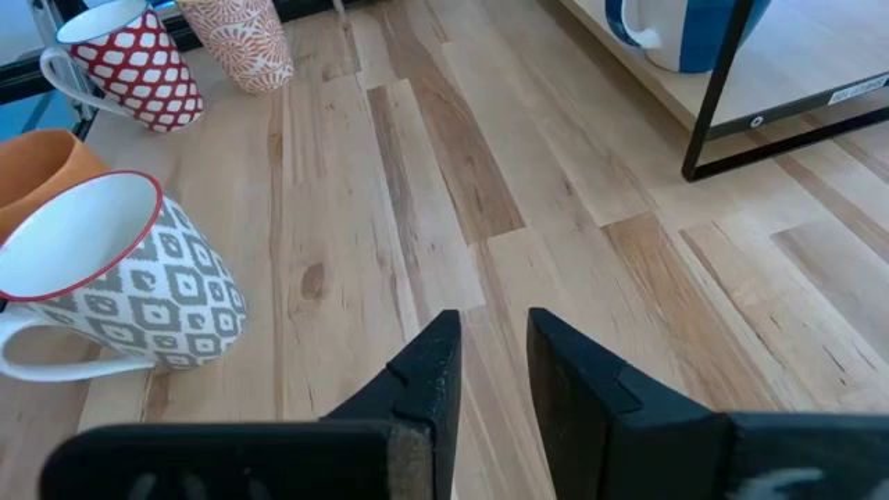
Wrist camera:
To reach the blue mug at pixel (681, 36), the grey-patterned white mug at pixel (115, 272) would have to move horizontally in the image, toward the right.
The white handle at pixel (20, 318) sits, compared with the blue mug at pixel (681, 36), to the left in the photo.
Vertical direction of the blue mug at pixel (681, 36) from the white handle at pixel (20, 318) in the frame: up
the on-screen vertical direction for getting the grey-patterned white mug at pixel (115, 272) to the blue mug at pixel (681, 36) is up
